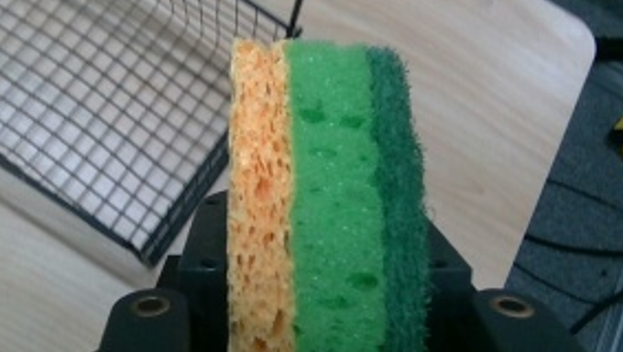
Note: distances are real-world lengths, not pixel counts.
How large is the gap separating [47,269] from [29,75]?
0.124 m

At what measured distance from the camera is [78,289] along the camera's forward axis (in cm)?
26.0

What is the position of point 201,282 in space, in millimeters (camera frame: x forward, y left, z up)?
(74, 18, -17)

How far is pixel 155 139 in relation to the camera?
0.295m

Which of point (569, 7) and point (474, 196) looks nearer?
point (474, 196)

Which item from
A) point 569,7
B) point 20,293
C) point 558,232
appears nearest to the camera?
point 20,293

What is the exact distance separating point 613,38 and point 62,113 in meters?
1.180

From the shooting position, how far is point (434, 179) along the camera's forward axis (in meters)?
0.334

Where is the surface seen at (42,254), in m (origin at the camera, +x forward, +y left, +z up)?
(0.261, 0.156, -0.045)

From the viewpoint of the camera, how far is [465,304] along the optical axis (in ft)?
0.249

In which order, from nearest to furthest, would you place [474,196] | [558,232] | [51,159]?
[51,159] → [474,196] → [558,232]

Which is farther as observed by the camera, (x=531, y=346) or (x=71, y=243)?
(x=71, y=243)

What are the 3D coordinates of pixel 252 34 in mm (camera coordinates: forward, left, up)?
(333, 42, 98)

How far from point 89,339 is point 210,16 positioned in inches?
8.78

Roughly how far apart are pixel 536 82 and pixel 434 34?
3.33 inches

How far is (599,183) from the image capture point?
1.180m

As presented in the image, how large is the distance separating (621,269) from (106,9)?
121.6cm

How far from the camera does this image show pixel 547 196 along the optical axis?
44.73 inches

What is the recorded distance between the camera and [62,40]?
0.301 meters

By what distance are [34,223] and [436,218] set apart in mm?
253

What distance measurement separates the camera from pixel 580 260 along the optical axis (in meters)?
1.121

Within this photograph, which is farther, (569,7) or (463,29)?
(569,7)

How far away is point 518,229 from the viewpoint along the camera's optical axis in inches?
13.32
